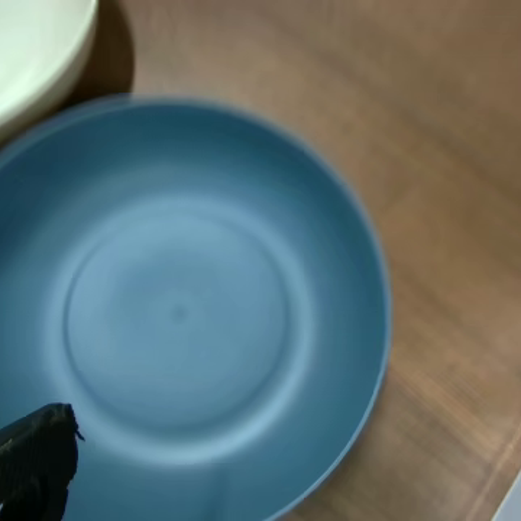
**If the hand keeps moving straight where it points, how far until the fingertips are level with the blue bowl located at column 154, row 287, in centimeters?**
15

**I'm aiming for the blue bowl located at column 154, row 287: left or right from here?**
left

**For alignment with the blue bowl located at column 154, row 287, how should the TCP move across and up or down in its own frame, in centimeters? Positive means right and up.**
-8, -5

